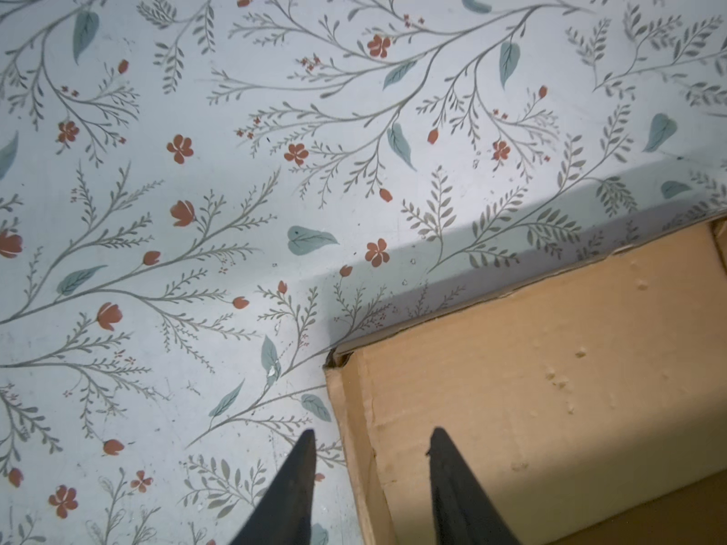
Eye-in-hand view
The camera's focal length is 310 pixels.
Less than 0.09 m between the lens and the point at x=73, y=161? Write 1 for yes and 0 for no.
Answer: 0
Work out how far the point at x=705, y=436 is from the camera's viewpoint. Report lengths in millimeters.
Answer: About 198 mm.
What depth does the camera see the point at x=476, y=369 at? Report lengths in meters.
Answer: About 0.197 m.
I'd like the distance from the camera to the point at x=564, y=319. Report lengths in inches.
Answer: About 7.9 in.
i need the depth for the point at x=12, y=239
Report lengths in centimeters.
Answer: About 19.7 cm.
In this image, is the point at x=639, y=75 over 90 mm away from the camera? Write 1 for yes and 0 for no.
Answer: 1
